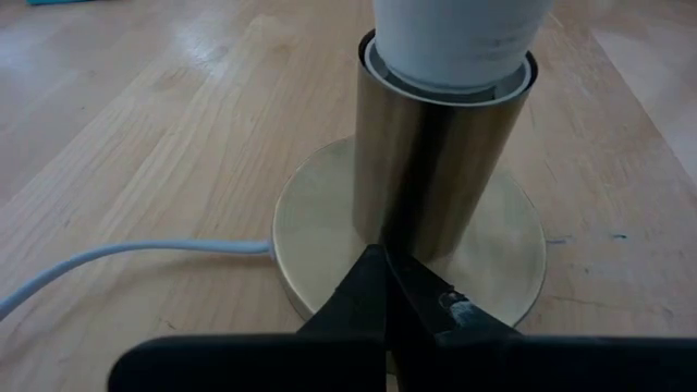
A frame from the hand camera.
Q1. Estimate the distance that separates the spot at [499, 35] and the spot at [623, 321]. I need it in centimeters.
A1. 12.3 centimetres

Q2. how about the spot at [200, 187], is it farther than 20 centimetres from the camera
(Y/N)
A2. N

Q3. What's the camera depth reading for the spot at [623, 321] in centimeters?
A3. 12.8 centimetres

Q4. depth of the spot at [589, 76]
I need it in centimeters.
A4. 24.2 centimetres

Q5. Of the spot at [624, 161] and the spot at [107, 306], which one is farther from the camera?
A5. The spot at [624, 161]

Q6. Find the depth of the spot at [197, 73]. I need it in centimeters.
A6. 24.1 centimetres

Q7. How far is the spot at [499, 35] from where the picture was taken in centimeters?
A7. 6.3 centimetres

